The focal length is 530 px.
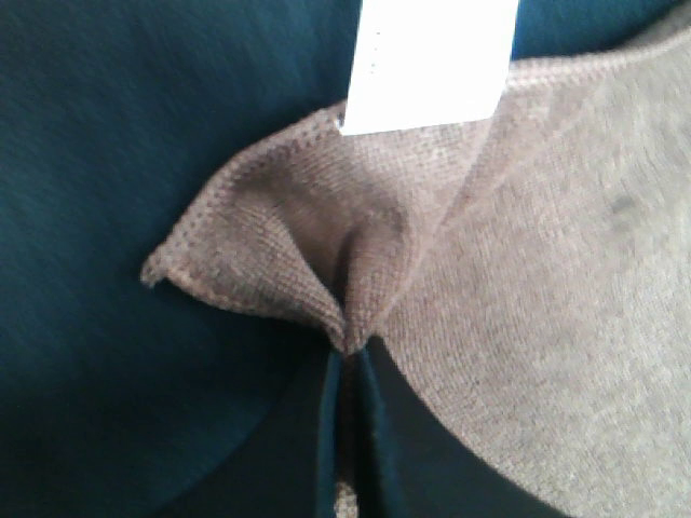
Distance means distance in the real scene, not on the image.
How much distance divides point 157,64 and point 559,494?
0.453ft

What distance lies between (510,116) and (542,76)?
12 mm

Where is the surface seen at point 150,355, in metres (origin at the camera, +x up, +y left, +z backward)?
(-0.025, 0.040, -0.110)

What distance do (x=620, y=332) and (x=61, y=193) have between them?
0.14m

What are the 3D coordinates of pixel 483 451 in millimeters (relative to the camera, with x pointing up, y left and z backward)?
(-53, -34, -131)

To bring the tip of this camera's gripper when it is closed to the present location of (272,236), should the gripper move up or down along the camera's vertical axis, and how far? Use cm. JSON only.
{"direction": "up", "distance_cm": 3.1}

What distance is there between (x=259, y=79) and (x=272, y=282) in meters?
0.04

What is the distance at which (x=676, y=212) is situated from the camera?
15.2cm

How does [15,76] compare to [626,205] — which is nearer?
[15,76]

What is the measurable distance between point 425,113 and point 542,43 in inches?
1.73

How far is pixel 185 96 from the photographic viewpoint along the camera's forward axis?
10.7 cm

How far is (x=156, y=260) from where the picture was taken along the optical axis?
0.344 ft

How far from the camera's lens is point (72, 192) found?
10.3 centimetres

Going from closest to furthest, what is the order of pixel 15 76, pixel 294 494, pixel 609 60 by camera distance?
1. pixel 294 494
2. pixel 15 76
3. pixel 609 60

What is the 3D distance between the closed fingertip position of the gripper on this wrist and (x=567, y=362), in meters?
0.06

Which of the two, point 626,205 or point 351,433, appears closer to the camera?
point 351,433

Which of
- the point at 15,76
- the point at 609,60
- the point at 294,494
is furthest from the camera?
the point at 609,60

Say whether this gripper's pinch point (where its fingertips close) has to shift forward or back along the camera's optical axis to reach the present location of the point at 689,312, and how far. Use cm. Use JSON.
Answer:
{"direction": "forward", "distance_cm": 3.3}

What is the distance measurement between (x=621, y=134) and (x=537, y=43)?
3.5 centimetres

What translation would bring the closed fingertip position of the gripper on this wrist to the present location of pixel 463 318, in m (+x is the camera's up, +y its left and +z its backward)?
(0.011, -0.030, -0.011)

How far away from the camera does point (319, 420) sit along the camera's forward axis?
0.268 feet

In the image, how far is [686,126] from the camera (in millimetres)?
155

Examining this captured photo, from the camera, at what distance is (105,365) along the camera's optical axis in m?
0.11

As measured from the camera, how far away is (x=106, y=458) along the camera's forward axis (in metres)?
0.11

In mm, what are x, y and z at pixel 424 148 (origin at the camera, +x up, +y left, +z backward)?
(19, -18, -118)

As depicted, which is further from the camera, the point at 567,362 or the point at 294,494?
the point at 567,362

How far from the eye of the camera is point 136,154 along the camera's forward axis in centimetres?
10.6
